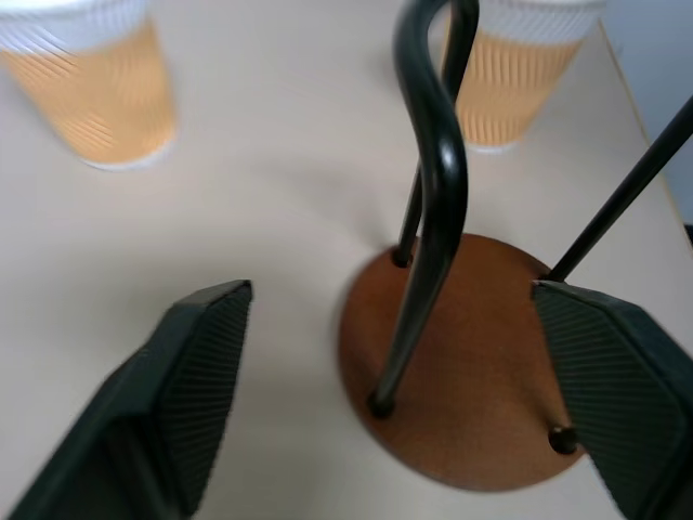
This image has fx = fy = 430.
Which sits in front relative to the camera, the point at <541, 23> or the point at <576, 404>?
the point at <576, 404>
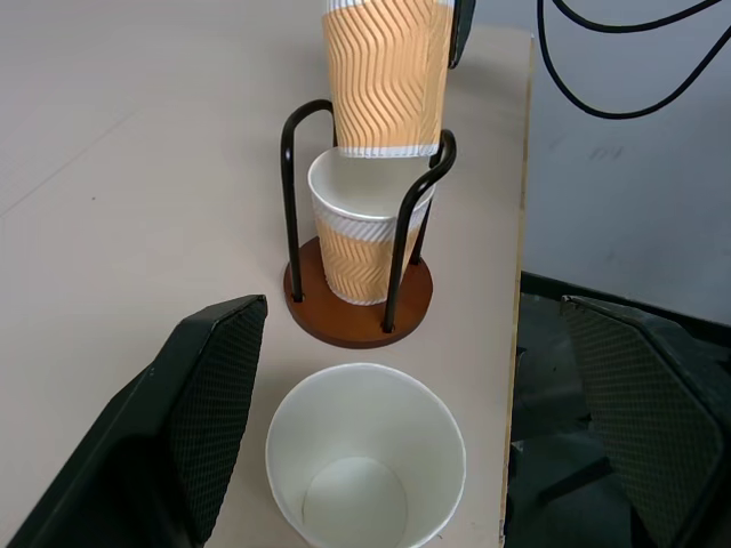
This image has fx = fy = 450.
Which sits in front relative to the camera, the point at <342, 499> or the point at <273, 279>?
the point at <342, 499>
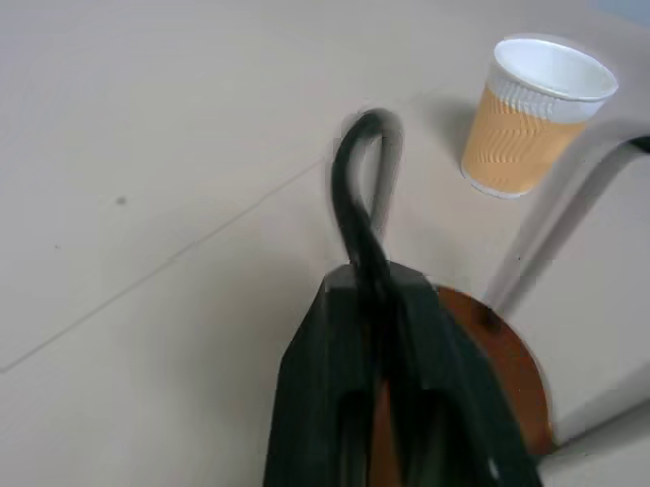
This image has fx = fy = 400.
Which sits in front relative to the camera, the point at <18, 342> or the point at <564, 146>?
the point at <18, 342>
